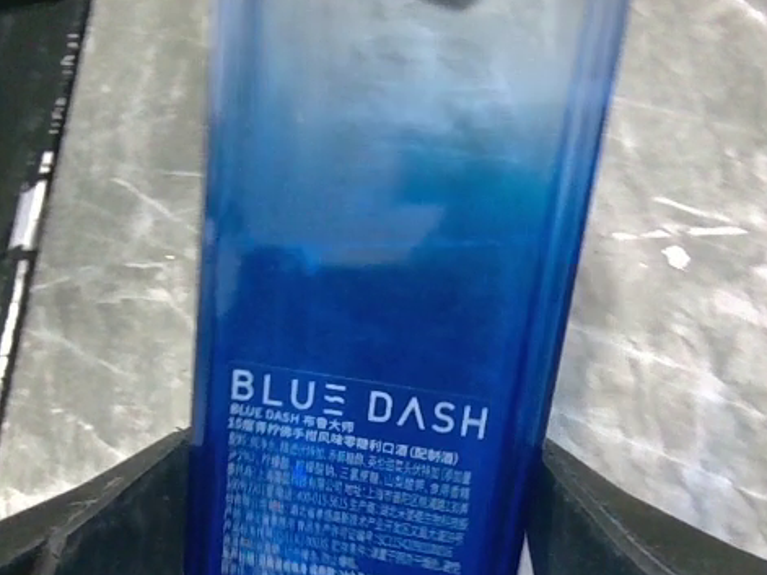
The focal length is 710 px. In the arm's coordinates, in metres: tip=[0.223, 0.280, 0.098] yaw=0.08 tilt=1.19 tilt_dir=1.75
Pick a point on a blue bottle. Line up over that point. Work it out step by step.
Blue bottle: at (412, 92)
Spot straight below the gripper: (356, 453)
Gap right in the image ≈ 0.023 m
Gap up in the image ≈ 0.044 m
Image right, in the arm's axes = (cos(yaw), sin(yaw)) = (cos(0.08), sin(0.08)) = (0.997, 0.080)
Image up, in the arm's axes = (-sin(yaw), cos(yaw)) = (-0.080, 0.997)
Move = gap right · image right + gap up · image up = 0.023 · (0.997, 0.080) + 0.044 · (-0.080, 0.997) = (0.019, 0.046) m
Goal = tip + move = (0.223, 0.280) + (0.019, 0.046) = (0.242, 0.326) m
Length of the move = √(0.019² + 0.046²) = 0.050 m
Lined up to begin with (within 0.02 m)? 0.050 ≥ 0.02, so no
